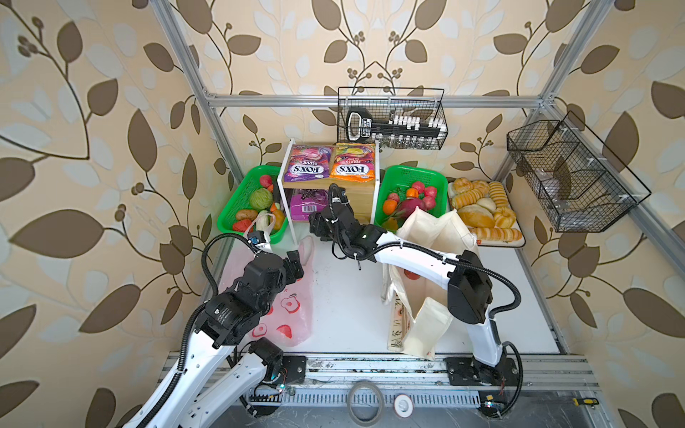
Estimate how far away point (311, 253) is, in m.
0.982
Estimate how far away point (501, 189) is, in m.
1.164
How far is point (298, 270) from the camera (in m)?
0.634
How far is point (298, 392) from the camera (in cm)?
72.1
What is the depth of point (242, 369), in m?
0.601
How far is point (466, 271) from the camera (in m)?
0.548
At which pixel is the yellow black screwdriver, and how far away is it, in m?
(576, 401), 0.696 m
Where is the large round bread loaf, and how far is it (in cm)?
(475, 214), 104.4 cm
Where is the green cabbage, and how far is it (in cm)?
(261, 199), 105.8 cm
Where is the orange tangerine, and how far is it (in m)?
(390, 205), 1.075 m
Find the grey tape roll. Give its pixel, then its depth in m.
(380, 411), 0.659 m
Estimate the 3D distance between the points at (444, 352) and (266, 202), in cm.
83.0
